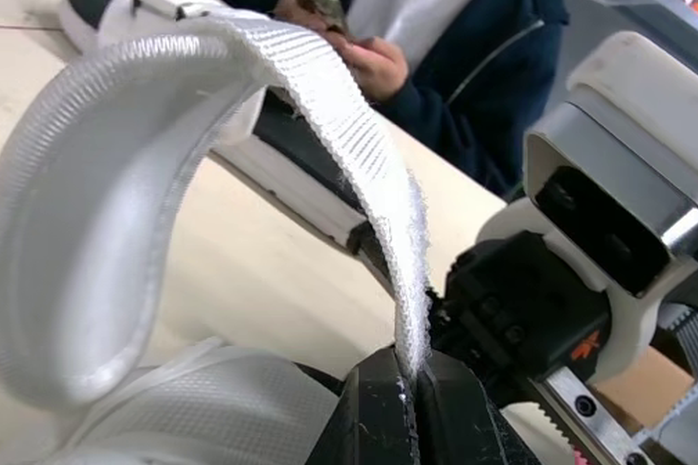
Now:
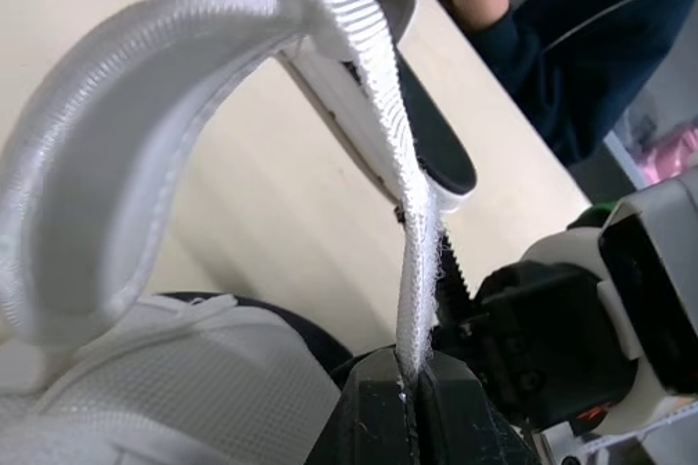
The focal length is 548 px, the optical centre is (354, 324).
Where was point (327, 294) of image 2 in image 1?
[310, 344]
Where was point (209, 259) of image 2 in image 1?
[196, 334]
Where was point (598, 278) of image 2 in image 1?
[543, 233]
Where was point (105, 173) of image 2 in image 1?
[82, 210]
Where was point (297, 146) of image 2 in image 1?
[246, 223]
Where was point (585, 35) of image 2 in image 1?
[478, 82]
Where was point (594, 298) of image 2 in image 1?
[545, 250]
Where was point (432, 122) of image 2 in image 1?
hidden
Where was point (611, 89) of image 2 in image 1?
[516, 120]
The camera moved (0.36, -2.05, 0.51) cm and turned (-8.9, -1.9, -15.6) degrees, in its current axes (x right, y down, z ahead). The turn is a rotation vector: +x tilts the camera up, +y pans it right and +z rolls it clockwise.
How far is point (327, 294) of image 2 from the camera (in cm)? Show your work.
In image 1: (310, 344)
Lens distortion: small
With the camera's turn undone = (310, 344) rotated by (8.9, 1.9, 15.6) degrees = (336, 249)
Shift in y = 249 - 294 = -45 px
Pixels from centre = 249 - 324 = -75 px
Depth = (focal length * move down - pixels from centre * move ahead) / shift = (548 * (-2.05) - (-75) * 0.51) / (-45) = (-1123.4 - (-38.25)) / (-45) = -1085.15 / (-45) = 24.1 cm
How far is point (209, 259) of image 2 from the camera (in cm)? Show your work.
In image 1: (196, 334)
Lens distortion: small
With the camera's turn undone = (196, 334) rotated by (8.9, 1.9, 15.6) degrees = (228, 209)
Shift in y = 209 - 259 = -50 px
Pixels from centre = 209 - 324 = -115 px
Depth = (focal length * move down - pixels from centre * move ahead) / shift = (548 * (-2.05) - (-115) * 0.51) / (-50) = (-1123.4 - (-58.65)) / (-50) = -1064.75 / (-50) = 21.3 cm
